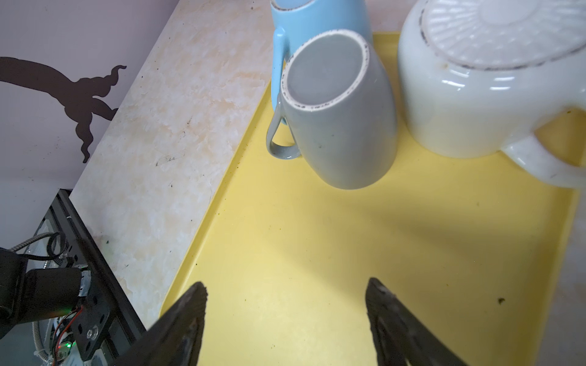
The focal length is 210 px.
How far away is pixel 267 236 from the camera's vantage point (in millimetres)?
215

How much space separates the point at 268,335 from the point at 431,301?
136 mm

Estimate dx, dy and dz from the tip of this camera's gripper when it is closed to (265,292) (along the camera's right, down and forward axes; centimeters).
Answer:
(-1.7, 5.7, 10.4)

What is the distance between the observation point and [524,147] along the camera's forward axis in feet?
0.425

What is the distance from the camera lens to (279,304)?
0.622 feet

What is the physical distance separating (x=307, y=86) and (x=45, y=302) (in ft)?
1.384

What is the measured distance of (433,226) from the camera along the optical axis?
0.511ft

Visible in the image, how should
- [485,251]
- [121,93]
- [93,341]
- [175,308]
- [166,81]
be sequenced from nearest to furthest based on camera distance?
1. [175,308]
2. [485,251]
3. [93,341]
4. [166,81]
5. [121,93]

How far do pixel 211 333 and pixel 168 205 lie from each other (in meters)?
0.175

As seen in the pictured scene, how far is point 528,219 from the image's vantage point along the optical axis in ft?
0.440

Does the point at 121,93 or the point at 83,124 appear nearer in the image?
the point at 83,124

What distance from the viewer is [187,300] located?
0.080 meters

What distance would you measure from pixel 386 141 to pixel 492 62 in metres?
0.062

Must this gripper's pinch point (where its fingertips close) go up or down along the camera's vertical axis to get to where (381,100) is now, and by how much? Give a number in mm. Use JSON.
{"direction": "up", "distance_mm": 91}

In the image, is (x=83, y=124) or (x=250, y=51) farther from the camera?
(x=83, y=124)

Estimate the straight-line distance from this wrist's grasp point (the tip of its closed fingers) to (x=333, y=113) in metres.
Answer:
0.087

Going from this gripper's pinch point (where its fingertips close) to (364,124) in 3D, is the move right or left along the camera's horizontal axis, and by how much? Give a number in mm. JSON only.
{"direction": "right", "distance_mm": 48}

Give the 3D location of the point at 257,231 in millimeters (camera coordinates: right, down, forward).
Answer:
(-29, 59, 223)

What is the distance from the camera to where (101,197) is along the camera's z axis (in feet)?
1.317

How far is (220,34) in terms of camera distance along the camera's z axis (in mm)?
384

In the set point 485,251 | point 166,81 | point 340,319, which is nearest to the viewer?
point 485,251

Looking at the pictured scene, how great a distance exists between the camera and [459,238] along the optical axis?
14.6cm

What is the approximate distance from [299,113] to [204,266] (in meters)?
0.208

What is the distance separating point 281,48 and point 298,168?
0.108 metres

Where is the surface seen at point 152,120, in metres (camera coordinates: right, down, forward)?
(-0.258, -0.098, 0.402)

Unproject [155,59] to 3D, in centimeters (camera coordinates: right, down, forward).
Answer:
(-30.3, -25.2, 48.3)

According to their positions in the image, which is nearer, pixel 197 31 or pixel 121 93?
pixel 197 31
